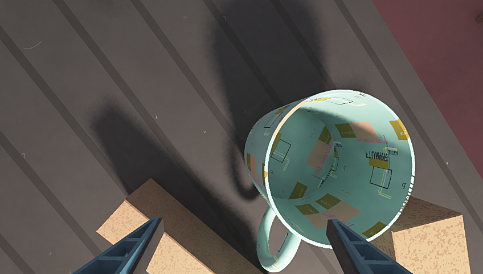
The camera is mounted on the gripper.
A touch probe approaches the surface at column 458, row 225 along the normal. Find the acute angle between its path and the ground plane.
90°
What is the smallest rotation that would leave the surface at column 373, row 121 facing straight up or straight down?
90°
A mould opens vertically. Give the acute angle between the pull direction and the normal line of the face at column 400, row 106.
0°
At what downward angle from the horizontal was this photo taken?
83°
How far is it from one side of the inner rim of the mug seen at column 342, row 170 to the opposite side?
9.2 cm
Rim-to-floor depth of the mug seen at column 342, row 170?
9.6 cm
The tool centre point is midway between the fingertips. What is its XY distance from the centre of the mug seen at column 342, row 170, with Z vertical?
6.7 cm
